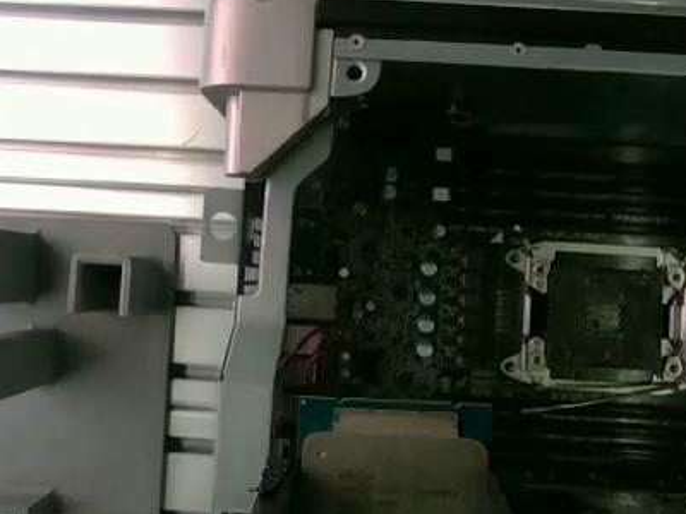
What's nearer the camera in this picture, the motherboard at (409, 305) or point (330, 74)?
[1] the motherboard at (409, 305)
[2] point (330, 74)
2

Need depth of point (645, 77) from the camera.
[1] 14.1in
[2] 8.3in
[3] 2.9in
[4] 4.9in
2

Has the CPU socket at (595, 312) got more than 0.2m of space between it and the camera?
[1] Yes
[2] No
1

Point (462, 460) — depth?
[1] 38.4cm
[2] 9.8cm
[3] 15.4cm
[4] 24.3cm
3

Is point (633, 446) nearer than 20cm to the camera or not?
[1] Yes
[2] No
2

